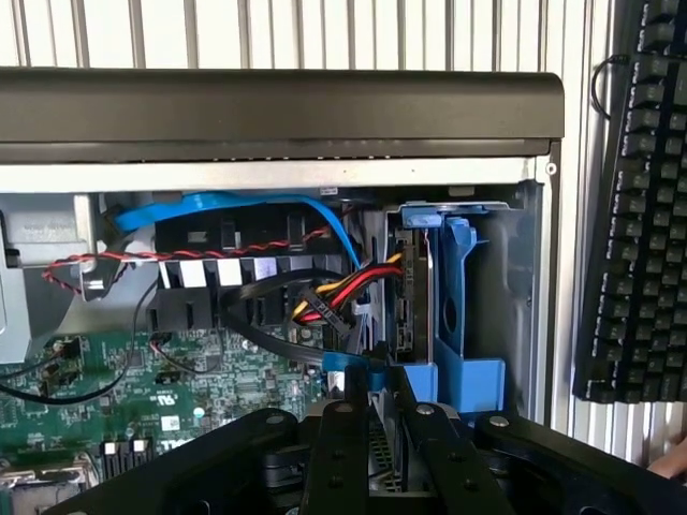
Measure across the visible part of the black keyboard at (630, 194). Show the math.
Real span ≈ 27.7 cm
Opposite edges: (630, 65), (630, 402)
Span in pixels = 402 − 65 = 337 px
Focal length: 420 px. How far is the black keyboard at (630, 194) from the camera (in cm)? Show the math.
Distance = focal length × real span ÷ span in pixels = 420 × 27.7 ÷ 337 = 34.5 cm
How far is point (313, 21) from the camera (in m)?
0.32
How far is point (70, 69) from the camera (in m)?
0.16
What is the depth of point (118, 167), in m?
0.16
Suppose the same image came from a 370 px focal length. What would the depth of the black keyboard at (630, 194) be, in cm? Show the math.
Distance = focal length × real span ÷ span in pixels = 370 × 27.7 ÷ 337 = 30.4 cm
